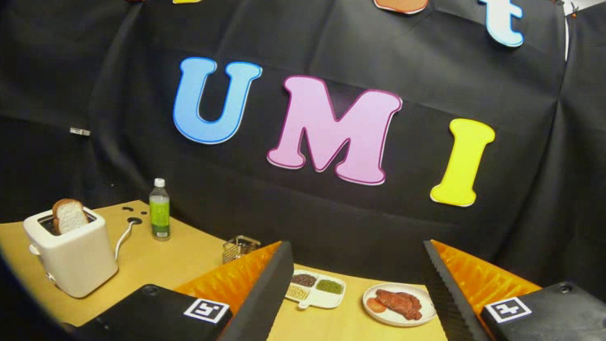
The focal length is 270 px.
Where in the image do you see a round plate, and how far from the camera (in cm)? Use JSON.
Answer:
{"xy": [399, 306], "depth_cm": 55.0}

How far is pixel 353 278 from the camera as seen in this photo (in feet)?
2.384

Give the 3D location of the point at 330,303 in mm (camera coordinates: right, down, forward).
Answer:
(45, 375, 579)

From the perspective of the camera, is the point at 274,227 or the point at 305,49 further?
the point at 274,227

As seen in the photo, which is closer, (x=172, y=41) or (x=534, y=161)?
(x=534, y=161)

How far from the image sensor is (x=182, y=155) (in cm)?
87.4

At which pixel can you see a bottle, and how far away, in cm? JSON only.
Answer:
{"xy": [160, 208], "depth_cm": 69.7}

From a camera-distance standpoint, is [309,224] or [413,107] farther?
[309,224]

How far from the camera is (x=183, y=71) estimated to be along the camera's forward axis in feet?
2.741

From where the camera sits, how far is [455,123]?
68.5 cm

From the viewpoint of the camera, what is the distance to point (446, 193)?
723 millimetres

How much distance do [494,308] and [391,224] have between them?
0.747 metres

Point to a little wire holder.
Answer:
(240, 247)

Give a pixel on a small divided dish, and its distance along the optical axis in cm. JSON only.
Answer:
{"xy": [318, 290], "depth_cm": 62.6}

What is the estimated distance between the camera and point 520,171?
0.662 metres

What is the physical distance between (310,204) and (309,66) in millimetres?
477

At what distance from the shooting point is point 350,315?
21.53 inches

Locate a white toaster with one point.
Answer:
[72, 252]

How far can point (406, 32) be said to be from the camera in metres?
0.669

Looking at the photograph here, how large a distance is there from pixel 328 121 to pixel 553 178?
2.633ft

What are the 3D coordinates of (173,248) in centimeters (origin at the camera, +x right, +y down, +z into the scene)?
(-39.3, 27.0, 69.7)

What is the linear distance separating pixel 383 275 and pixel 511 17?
113.5 centimetres
